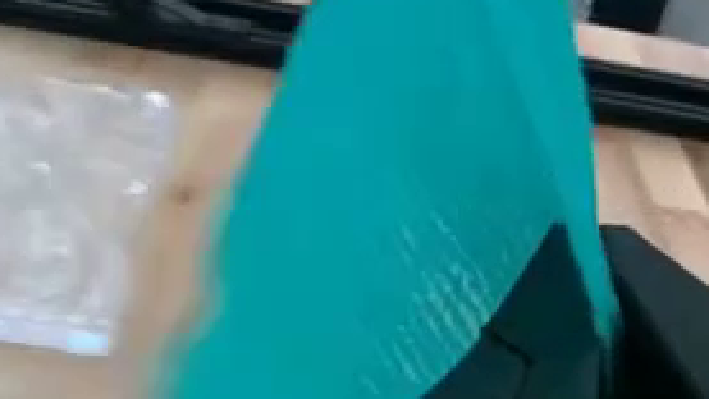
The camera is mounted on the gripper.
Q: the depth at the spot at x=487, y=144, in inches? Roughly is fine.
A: 4 inches
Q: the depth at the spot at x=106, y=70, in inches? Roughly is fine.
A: 23 inches
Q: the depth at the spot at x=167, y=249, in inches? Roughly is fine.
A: 18 inches
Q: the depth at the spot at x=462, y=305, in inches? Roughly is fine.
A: 5 inches
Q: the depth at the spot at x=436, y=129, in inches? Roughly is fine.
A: 5 inches
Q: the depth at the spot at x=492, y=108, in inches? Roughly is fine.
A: 4 inches
